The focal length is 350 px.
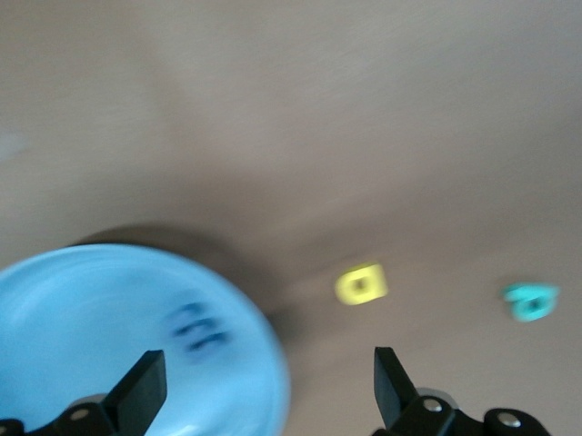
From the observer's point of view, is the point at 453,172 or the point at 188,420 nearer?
the point at 453,172

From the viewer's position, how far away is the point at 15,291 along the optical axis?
20.0 centimetres

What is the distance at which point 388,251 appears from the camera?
0.751ft

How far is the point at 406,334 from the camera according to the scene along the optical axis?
0.247 meters

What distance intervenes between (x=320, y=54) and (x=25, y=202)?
187 mm

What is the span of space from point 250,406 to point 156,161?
0.173 meters

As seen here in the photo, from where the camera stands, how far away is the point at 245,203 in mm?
212

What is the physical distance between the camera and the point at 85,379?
0.750ft

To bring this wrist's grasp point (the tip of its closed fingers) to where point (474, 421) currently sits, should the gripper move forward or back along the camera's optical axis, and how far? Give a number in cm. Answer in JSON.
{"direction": "back", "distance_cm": 6.1}

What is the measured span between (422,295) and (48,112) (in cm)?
25.2

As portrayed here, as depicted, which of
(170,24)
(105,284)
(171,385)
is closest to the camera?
(170,24)

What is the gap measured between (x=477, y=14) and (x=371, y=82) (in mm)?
70

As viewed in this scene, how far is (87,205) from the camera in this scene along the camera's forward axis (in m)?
0.204

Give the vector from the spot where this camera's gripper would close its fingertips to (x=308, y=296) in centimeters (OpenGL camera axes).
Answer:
(2.0, 1.3, -6.8)

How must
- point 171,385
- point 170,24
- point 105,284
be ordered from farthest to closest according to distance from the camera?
1. point 171,385
2. point 105,284
3. point 170,24

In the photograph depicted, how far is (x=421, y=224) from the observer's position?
8.90 inches

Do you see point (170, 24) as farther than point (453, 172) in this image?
No

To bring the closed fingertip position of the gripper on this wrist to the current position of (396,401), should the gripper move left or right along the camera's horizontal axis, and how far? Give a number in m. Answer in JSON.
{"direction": "right", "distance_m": 0.044}

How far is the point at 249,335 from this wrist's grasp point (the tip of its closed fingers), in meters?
0.066

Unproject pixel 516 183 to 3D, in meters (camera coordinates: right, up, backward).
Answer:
(0.143, 0.025, -0.224)

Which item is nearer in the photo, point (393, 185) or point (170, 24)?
point (170, 24)

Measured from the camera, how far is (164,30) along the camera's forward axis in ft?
0.603

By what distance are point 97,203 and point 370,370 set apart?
0.692ft

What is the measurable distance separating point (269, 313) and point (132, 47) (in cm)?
17.5

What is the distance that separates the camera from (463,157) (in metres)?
0.217

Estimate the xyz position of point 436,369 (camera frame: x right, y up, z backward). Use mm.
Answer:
(105, -108, -257)

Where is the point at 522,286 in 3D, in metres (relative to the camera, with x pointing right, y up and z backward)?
(0.158, -0.045, -0.242)
